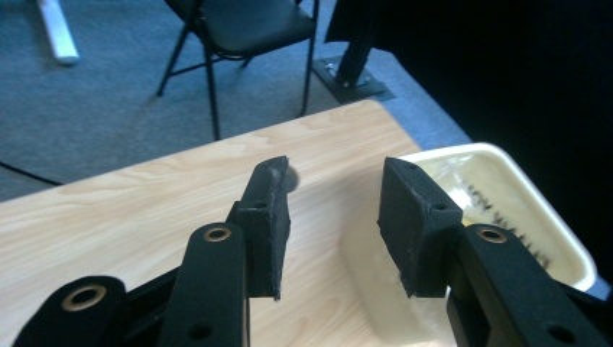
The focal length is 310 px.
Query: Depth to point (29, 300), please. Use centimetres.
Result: 28.0 centimetres
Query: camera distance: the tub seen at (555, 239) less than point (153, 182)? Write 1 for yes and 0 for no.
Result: 1
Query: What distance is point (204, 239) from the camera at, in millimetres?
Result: 69 millimetres
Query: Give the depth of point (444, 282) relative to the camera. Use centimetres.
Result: 8.0 centimetres
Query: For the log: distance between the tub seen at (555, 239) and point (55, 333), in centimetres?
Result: 37.2 centimetres
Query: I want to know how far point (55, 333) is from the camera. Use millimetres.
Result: 47 millimetres
